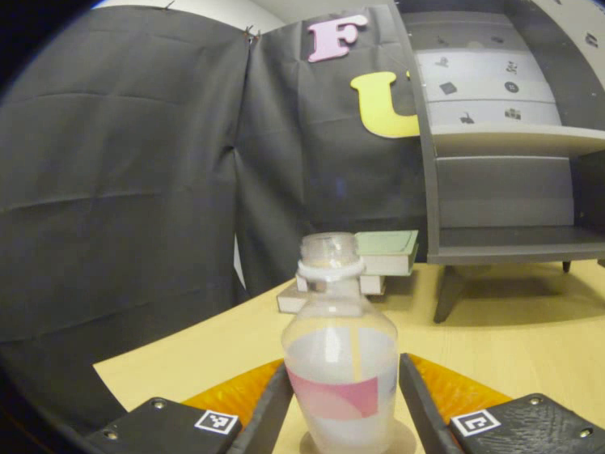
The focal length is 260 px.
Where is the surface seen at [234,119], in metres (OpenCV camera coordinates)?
(-0.324, -0.545, 1.053)

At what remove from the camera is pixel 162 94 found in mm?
772

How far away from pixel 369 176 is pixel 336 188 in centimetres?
13.1

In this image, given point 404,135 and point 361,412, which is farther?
point 404,135

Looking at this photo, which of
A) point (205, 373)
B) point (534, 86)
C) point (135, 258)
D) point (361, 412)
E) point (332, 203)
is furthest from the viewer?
point (332, 203)

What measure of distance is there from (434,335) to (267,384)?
340 millimetres

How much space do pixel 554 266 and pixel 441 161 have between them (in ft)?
1.605

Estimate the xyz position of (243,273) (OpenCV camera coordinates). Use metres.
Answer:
(-0.267, 0.233, 1.119)

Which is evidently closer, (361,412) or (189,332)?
(361,412)

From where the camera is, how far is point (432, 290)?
0.524 metres

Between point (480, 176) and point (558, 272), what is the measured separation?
1.243 ft

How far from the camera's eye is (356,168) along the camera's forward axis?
86.2 centimetres

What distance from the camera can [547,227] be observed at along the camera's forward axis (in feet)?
1.346

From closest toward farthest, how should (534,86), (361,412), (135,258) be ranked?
(361,412) < (534,86) < (135,258)

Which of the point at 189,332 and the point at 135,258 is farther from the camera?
the point at 135,258

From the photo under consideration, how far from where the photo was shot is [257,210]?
1054mm

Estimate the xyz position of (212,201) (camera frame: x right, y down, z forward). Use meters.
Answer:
(-0.357, -0.114, 0.970)

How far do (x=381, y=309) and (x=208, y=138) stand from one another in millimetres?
937

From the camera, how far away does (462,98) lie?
523 mm

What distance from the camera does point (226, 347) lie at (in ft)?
1.291

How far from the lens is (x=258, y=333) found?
0.443 m

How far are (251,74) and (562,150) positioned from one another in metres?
1.255

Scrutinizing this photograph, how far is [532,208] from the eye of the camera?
44.4 cm
